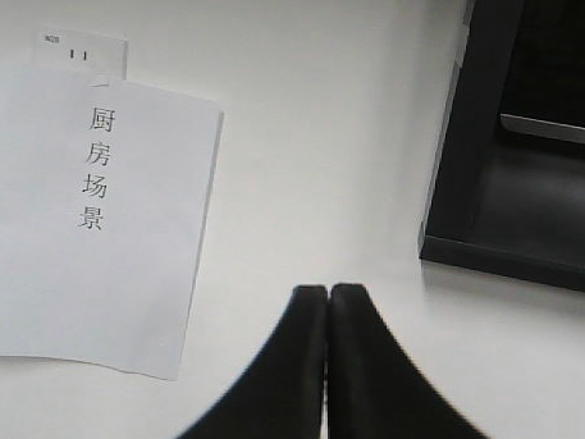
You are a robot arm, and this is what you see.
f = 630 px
The z-distance from the camera to the spot at [373, 99] is 21.9 in.
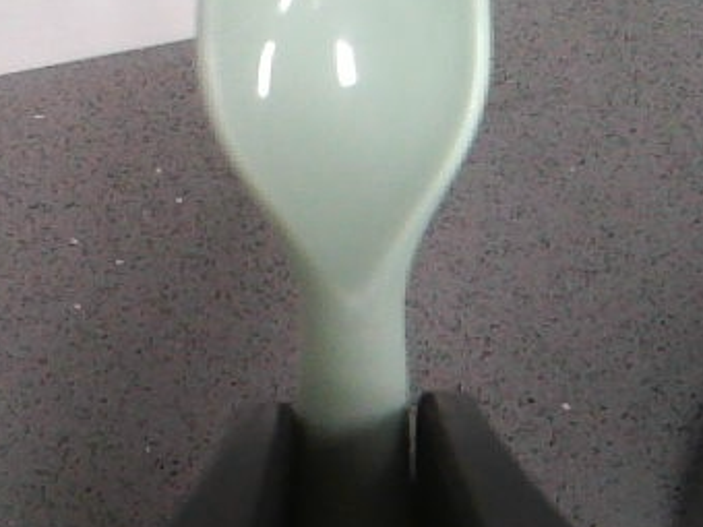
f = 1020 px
The z-distance from the camera to the spot at [598, 197] is 18.9 in.
